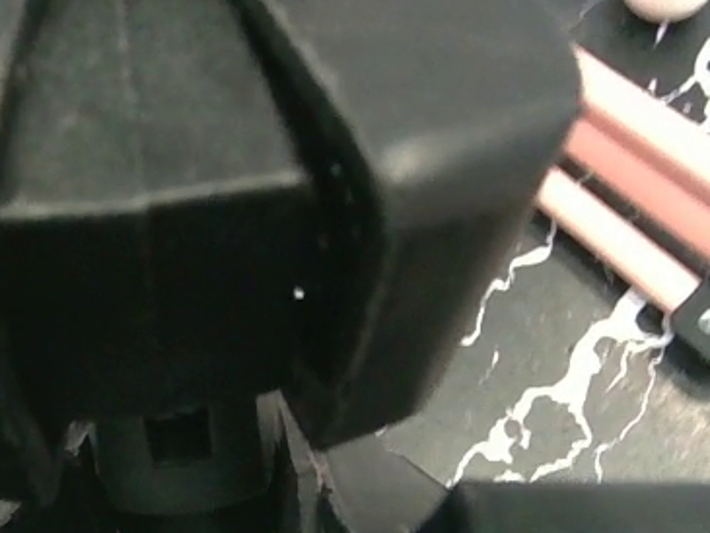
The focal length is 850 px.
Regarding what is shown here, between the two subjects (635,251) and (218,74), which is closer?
(218,74)

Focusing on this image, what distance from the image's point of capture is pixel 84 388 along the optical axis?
5.9 cm

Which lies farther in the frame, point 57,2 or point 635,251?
point 635,251

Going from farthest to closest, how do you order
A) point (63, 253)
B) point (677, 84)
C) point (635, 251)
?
point (677, 84)
point (635, 251)
point (63, 253)

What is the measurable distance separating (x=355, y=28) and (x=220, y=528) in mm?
72

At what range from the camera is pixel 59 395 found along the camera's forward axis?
58 mm

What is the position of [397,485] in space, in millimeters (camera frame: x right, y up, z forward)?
(4, -22, 87)

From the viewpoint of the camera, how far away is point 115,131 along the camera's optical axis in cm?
5.1

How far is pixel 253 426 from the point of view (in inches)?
3.92

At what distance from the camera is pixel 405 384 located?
0.064 metres

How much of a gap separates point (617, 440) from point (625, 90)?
0.109 meters

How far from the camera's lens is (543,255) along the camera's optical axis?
296mm

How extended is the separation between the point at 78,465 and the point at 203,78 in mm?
55

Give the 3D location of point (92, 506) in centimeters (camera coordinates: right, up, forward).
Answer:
(-3.1, -2.8, 9.6)

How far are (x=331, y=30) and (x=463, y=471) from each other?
22.7 cm

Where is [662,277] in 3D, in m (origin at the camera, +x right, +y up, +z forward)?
(0.093, -0.003, 0.272)

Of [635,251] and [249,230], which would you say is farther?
[635,251]

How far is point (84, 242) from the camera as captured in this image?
0.159 feet

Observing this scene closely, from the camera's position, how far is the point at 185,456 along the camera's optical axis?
9.7 cm

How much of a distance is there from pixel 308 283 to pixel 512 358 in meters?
0.230

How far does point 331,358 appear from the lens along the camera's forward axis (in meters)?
0.061

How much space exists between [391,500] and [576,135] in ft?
0.742

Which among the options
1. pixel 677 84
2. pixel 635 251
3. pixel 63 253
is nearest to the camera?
pixel 63 253
